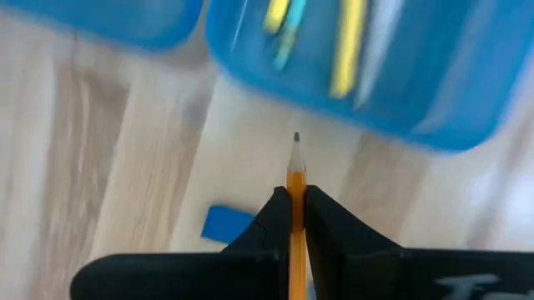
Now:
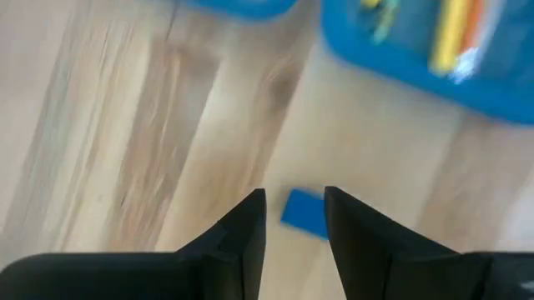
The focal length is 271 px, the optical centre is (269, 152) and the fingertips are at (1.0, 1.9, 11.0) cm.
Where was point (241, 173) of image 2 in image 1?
[163, 194]
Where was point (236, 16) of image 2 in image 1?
[138, 47]
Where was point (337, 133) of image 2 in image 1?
[250, 151]
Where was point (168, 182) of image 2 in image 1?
[91, 207]
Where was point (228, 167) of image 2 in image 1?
[149, 189]
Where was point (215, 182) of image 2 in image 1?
[139, 204]
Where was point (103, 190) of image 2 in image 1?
[25, 219]
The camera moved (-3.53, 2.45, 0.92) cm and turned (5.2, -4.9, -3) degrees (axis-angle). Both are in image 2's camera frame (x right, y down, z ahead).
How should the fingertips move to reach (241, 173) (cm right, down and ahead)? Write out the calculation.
Same point in image 1: (163, 194)
Lens distortion: small
Corrected for the turn = (163, 194) rotated by (-5.2, 4.9, 3) degrees = (185, 213)
Disparity in x = 185 - 241 = -56 px
Pixels from centre = 185 - 269 = -84 px
Depth = (focal length * move right - pixels from centre * move ahead) / disparity = (271 * (-3.53) - (-84) * 0.92) / (-56) = (-956.63 - (-77.28)) / (-56) = -879.35 / (-56) = 15.7 cm
Right of the camera = (x - centre x) * depth / focal length = (241 - 269) * 15.7 / 271 = -1.6 cm
Down from the camera = (y - centre y) * depth / focal length = (173 - 152) * 15.7 / 271 = 1.2 cm
From the fingertips = (right, down, depth) - fingertips = (-1.6, 1.2, 15.7) - (1.0, 1.9, 11.0) = (-2.6, -0.7, 4.7) cm
Between the fingers? no
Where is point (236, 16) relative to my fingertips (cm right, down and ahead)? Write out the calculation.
Same point in image 1: (138, 47)
Lens distortion: small
Corrected for the turn = (138, 47) rotated by (-5.2, 4.9, 3) degrees = (174, 72)
Disparity in x = 174 - 236 = -62 px
Pixels from centre = 174 - 269 = -95 px
Depth = (focal length * move right - pixels from centre * move ahead) / disparity = (271 * (-3.53) - (-95) * 0.92) / (-62) = (-956.63 - (-87.4)) / (-62) = -869.23 / (-62) = 14.0 cm
Right of the camera = (x - centre x) * depth / focal length = (236 - 269) * 14.0 / 271 = -1.7 cm
Down from the camera = (y - centre y) * depth / focal length = (16 - 152) * 14.0 / 271 = -7.0 cm
From the fingertips = (right, down, depth) - fingertips = (-1.7, -7.0, 14.0) - (1.0, 1.9, 11.0) = (-2.7, -8.9, 3.0) cm
Between the fingers? no
